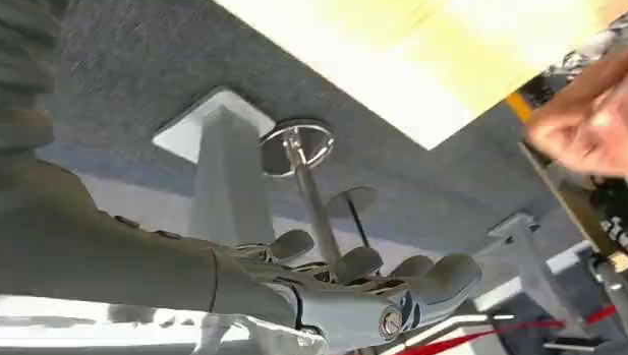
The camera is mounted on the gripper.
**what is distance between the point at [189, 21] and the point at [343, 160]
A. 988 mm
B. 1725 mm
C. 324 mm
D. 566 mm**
A

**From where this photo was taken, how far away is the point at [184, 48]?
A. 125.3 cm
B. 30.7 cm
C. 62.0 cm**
A

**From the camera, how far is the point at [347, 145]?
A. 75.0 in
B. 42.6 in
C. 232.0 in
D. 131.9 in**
A

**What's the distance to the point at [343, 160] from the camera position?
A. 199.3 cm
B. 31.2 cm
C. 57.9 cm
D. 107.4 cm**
A

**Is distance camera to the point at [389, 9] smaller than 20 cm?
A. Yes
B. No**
B

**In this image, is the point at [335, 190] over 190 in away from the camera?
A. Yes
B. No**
B

